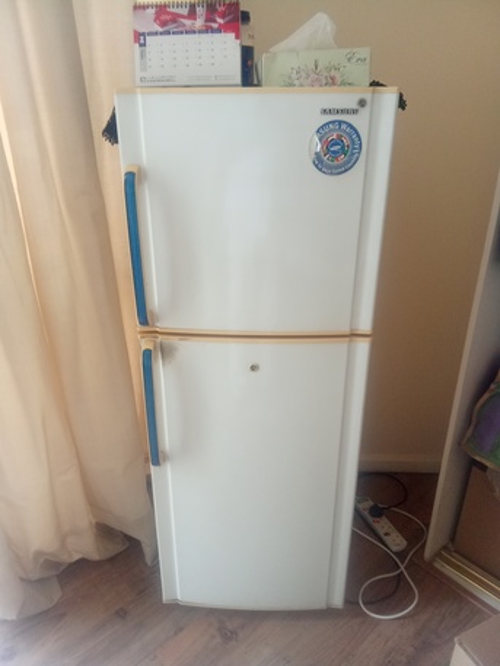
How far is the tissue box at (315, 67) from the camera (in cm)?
118.2
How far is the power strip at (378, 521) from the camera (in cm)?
211.8
